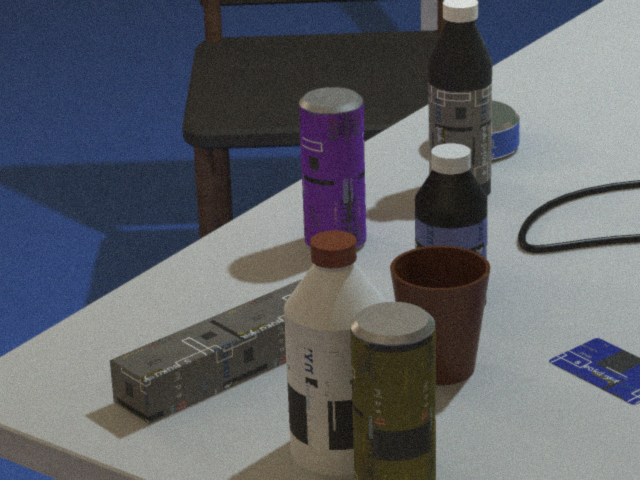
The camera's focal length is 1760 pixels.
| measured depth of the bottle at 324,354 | 3.8 ft |
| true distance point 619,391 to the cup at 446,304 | 0.5 ft |
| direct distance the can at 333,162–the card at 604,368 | 1.0 ft |
